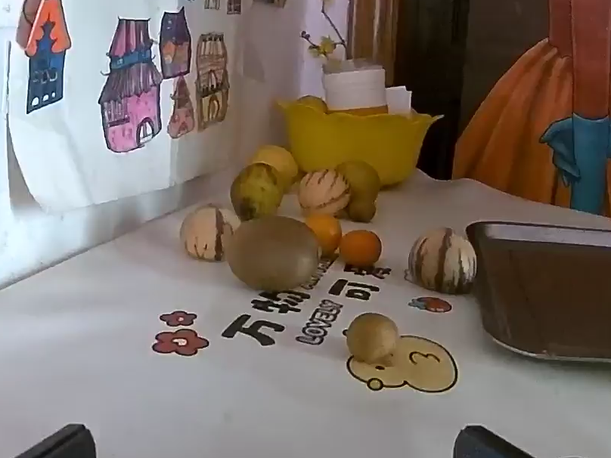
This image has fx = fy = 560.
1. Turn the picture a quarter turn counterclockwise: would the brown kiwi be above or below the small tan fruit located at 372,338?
below
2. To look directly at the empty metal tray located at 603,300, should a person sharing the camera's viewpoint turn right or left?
right
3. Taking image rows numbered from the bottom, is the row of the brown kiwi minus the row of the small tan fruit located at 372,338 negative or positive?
positive
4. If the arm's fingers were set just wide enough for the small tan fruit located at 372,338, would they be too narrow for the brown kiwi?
yes
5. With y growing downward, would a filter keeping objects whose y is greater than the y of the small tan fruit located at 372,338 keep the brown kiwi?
no
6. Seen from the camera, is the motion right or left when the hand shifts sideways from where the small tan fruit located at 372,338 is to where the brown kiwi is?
left
